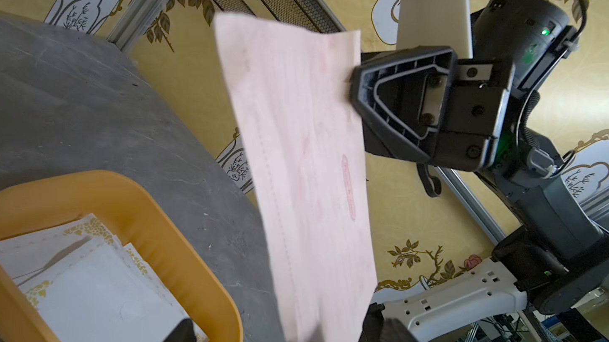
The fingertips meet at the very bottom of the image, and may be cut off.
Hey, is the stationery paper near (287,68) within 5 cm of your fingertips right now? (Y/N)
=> N.
